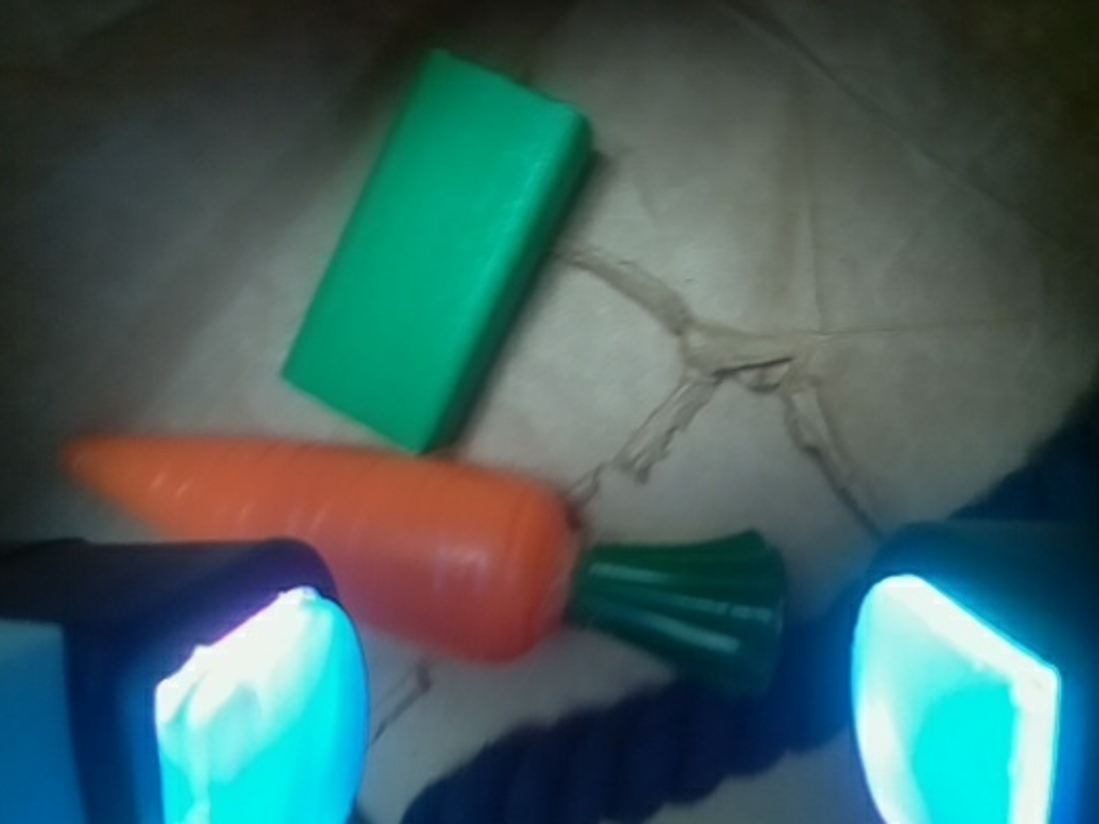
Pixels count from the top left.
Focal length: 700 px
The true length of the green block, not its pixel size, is 63 mm.
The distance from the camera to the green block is 118 mm.
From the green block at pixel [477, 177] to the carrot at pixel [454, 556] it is 62 mm.
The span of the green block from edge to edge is 33 mm.
